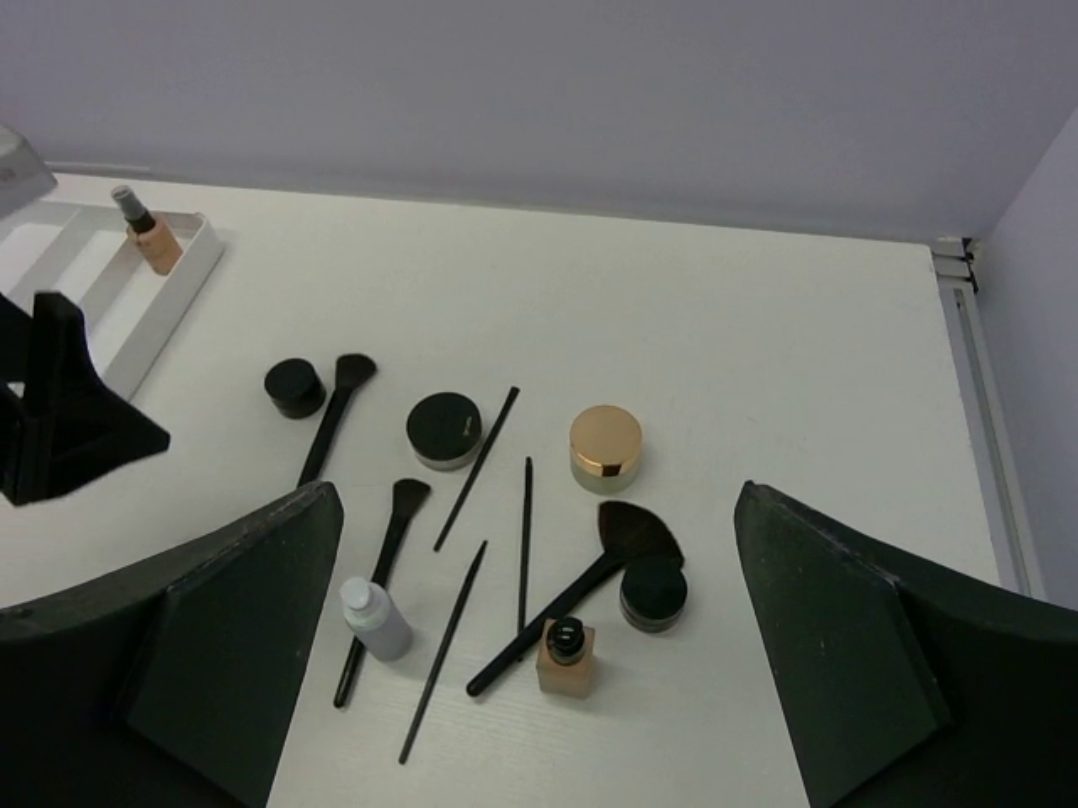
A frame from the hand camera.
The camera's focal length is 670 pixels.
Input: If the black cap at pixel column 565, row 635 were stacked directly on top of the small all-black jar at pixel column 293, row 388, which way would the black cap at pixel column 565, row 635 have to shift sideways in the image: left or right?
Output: Left.
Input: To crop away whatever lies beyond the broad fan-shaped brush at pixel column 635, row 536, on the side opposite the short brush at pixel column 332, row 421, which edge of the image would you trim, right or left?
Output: Right.
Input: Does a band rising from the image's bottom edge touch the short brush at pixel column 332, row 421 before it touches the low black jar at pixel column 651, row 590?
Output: No.
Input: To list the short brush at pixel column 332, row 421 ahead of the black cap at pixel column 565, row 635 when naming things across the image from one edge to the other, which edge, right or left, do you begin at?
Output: Left.
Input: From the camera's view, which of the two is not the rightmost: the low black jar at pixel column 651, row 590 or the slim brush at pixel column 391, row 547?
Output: The slim brush.
